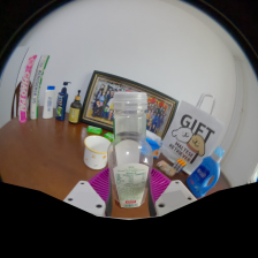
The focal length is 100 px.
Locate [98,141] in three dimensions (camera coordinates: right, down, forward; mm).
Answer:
(-115, 47, 357)

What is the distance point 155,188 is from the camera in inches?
3.36

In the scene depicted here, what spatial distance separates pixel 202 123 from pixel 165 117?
0.283 meters

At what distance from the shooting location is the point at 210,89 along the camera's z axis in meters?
0.654

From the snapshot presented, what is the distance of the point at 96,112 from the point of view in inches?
23.68

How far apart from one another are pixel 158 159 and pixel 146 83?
50.0cm

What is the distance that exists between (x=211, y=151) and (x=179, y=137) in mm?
212

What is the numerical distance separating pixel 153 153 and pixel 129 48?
707 millimetres

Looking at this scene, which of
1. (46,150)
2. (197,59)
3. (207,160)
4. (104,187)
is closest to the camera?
(104,187)

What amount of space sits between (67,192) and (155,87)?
0.745 m

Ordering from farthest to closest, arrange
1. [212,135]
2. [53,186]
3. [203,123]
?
[203,123]
[212,135]
[53,186]

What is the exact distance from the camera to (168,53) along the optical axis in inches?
22.05

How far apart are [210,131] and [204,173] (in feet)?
0.685

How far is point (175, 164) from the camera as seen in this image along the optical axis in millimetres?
460

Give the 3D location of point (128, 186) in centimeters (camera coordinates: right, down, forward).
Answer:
(-0.1, 6.8, 10.5)

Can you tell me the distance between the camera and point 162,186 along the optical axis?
8.7cm

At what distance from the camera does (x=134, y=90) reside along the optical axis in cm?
60.3

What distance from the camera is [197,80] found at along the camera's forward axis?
636mm

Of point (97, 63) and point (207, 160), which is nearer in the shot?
point (207, 160)

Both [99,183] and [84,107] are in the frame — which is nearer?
[99,183]

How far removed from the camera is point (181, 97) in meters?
0.691

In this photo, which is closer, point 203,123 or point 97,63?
point 203,123

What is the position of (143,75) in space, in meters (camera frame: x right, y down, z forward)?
(0.095, -0.364, 0.620)
